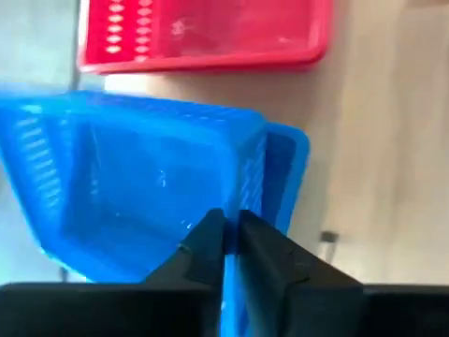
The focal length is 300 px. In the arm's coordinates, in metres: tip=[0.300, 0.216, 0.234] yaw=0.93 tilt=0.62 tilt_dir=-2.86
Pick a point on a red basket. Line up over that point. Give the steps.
Red basket: at (151, 36)
Spot straight below the gripper: (333, 190)
Gap right in the image ≈ -0.116 m
Gap up in the image ≈ 0.131 m
Image right, in the arm's axes = (cos(yaw), sin(yaw)) = (cos(0.93), sin(0.93)) = (0.598, 0.802)
Image up, in the arm's axes = (-sin(yaw), cos(yaw)) = (-0.802, 0.598)
Move = gap right * image right + gap up * image up = -0.116 * (0.598, 0.802) + 0.131 * (-0.802, 0.598) = (-0.174, -0.015) m
New position = tip + move = (0.300, 0.216) + (-0.174, -0.015) = (0.126, 0.201) m
Distance to move = sqrt((-0.174)^2 + (-0.015)^2) = 0.175 m
Lined up already (within 0.02 m)? 0.175 >= 0.02, so no
